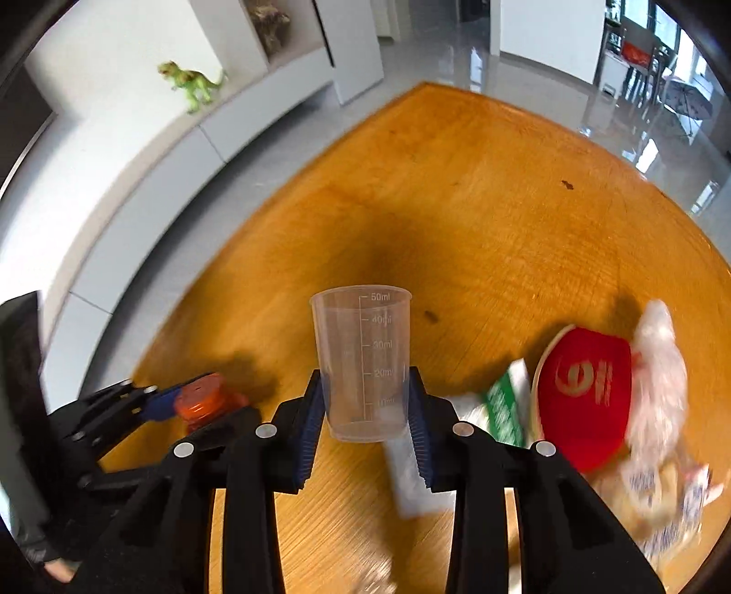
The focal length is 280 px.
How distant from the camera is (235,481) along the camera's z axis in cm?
5.5

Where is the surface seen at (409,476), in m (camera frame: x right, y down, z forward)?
(0.023, 0.088, 0.126)

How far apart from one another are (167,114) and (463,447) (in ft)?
4.001

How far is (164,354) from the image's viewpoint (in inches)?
7.17

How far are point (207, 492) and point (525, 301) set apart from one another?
0.595 ft

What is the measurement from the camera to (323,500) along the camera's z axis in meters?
0.128

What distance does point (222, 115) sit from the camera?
0.652 meters

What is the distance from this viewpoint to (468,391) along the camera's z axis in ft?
0.456

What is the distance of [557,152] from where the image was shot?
19.8 centimetres

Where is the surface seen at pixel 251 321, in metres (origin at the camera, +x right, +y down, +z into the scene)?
(-0.077, 0.009, 0.178)

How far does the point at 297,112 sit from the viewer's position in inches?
42.86

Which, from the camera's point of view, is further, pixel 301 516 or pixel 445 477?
pixel 301 516

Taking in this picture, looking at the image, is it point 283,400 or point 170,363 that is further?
point 170,363

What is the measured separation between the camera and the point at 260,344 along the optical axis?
17.0 cm

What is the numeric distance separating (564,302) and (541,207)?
81 millimetres

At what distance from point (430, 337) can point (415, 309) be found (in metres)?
0.019

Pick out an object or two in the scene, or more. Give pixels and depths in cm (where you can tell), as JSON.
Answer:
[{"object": "red lid", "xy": [585, 398], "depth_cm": 10.1}, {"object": "green-and-white packet", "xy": [505, 407], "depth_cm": 12.7}, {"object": "clear measuring cup", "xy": [362, 361]}]
